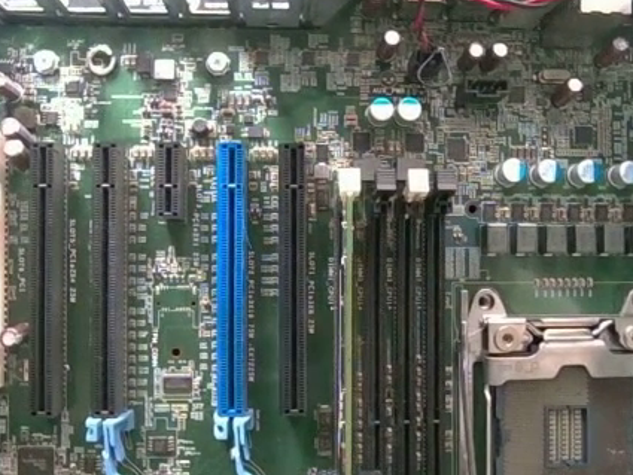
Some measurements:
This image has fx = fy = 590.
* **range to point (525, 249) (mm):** 202
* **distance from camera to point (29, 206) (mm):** 199
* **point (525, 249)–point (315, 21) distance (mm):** 108
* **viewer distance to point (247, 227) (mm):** 202
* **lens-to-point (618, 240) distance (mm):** 202
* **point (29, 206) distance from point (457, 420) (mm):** 164
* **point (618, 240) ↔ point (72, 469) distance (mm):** 203
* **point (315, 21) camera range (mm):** 209
